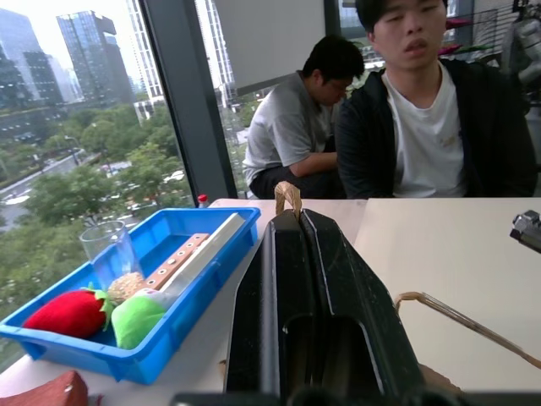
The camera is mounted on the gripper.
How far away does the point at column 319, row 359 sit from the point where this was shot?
It's roughly 6.5 centimetres from the lens.

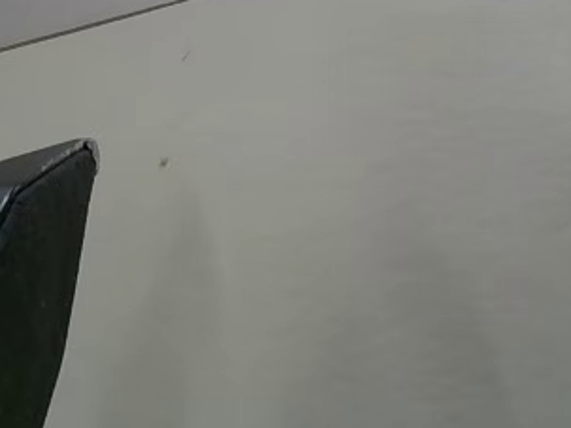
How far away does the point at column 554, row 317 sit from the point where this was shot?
It's roughly 11.6 centimetres from the lens.

